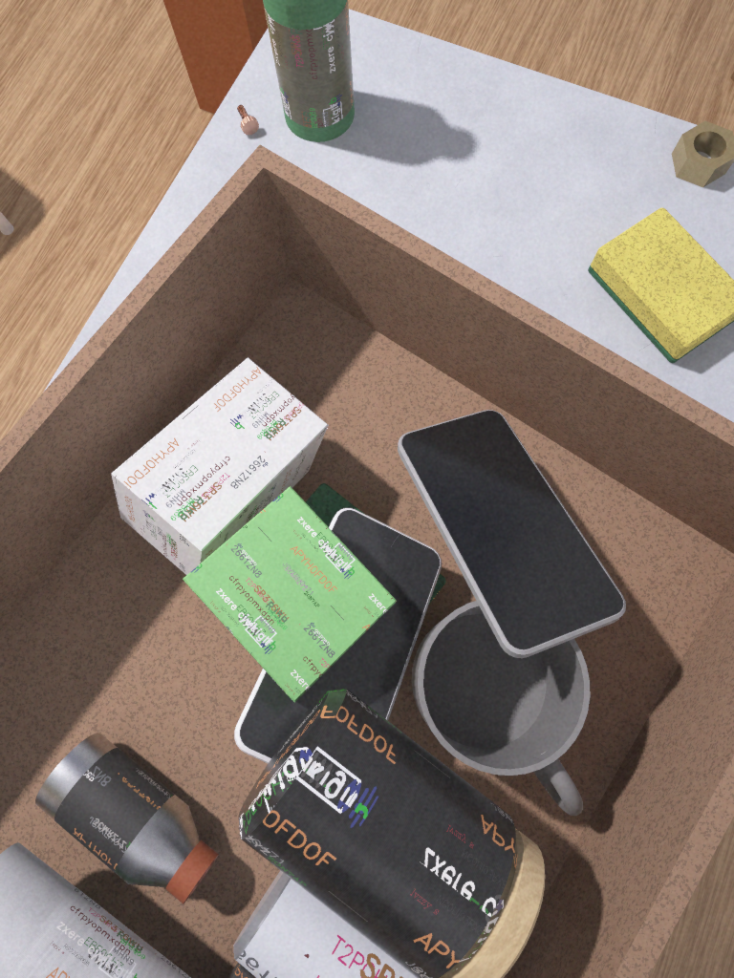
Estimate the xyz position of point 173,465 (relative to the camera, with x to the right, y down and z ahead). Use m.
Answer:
(-0.107, -0.013, 0.367)

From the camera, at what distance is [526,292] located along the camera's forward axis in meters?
0.503

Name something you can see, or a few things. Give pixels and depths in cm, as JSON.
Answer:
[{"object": "box", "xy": [290, 592], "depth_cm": 34.1}, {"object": "phone", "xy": [509, 534], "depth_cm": 36.8}]

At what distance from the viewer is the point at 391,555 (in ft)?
1.336

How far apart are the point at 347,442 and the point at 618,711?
0.251m

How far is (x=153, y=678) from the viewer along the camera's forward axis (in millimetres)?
436

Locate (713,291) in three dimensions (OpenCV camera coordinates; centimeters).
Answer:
(24.3, -13.9, 46.8)

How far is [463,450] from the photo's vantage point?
400 mm

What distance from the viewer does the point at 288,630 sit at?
1.103 feet

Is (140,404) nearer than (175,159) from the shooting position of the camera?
Yes

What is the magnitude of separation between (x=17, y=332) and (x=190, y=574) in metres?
1.340

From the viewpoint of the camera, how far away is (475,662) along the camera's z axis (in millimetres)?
429

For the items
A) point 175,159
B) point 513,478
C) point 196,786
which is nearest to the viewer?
point 513,478

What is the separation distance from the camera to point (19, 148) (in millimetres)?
1557

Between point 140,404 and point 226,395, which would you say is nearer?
point 226,395

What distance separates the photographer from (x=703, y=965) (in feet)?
3.608

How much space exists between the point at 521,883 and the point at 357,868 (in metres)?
0.070

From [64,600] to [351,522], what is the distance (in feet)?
0.679
